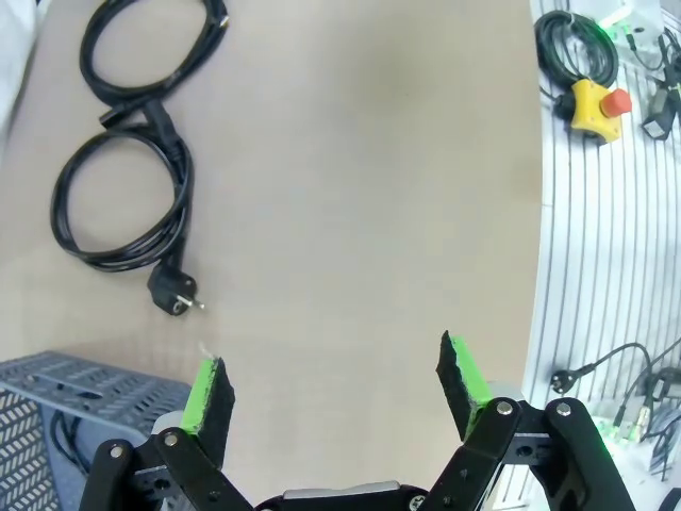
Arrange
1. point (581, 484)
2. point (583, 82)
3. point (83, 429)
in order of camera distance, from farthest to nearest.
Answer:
1. point (583, 82)
2. point (83, 429)
3. point (581, 484)

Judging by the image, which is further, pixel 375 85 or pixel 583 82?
pixel 583 82

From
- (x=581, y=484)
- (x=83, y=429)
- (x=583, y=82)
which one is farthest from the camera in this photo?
(x=583, y=82)

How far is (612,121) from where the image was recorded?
44.0cm

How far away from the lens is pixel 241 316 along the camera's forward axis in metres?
0.332

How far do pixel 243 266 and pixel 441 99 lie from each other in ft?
0.789

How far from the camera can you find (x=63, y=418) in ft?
1.039

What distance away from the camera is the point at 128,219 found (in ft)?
1.065

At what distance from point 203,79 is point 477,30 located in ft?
0.929

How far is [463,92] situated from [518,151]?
0.261 ft

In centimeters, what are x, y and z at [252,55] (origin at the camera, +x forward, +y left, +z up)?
(32.7, 8.6, 19.7)

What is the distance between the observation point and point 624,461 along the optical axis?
0.383m

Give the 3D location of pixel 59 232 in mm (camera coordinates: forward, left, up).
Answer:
(306, 279, 28)

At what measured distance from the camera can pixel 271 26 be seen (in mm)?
327

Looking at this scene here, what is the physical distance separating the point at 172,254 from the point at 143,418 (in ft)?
0.472

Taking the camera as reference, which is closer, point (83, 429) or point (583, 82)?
point (83, 429)

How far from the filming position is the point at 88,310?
324 mm

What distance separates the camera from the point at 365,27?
0.332 meters

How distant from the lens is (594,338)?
1.643 feet

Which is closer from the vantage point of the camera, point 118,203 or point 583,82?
point 118,203

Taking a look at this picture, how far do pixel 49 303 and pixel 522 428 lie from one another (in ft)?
1.394

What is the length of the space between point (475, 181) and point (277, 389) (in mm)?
264

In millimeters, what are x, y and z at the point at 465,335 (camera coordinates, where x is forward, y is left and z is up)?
(344, -114, -69)
